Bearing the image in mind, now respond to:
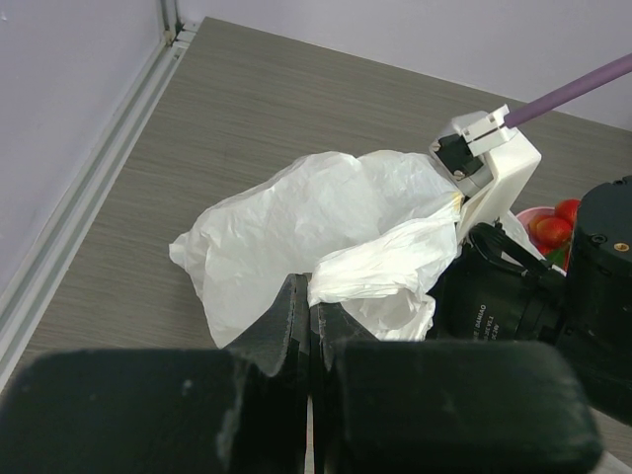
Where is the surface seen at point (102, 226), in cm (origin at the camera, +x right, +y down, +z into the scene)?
(-23.9, -1.4, 42.9)

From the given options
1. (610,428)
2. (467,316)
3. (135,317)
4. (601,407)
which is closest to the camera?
(601,407)

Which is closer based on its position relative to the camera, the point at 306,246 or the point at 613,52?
the point at 306,246

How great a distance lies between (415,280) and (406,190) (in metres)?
0.061

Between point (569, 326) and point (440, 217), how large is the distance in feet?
0.286

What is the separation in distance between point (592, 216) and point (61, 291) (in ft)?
1.440

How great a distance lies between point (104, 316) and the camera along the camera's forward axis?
0.382 metres

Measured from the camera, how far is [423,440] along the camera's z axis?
0.030 metres

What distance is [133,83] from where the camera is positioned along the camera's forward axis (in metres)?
0.588

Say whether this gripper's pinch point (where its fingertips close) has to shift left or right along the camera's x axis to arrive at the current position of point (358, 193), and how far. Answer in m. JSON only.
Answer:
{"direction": "right", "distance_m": 0.023}

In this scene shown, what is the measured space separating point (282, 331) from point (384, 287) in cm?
5.1

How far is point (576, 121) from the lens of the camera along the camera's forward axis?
68.3 centimetres

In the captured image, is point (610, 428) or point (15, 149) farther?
point (610, 428)

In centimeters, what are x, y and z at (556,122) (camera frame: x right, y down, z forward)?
(41.9, -20.3, 67.1)

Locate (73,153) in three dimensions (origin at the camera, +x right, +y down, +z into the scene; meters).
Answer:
(-0.312, -0.110, 0.492)

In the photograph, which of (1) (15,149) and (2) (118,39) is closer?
(1) (15,149)

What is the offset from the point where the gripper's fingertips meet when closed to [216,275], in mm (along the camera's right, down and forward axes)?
(-49, 1, 55)

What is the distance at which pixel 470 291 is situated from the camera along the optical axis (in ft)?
0.697

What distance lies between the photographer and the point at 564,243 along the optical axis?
1.520 ft

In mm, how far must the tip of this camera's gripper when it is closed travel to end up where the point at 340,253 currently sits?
26

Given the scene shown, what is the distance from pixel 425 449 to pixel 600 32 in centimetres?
75.8

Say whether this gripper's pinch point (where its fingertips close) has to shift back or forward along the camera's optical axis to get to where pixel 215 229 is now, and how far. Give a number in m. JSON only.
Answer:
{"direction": "forward", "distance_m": 0.052}

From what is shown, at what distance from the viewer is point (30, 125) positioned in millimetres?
405

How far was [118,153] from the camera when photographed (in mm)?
498

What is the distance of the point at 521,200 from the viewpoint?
56.5 cm

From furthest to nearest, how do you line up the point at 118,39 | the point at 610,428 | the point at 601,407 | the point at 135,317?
1. the point at 118,39
2. the point at 610,428
3. the point at 135,317
4. the point at 601,407

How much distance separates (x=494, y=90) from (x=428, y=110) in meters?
0.150
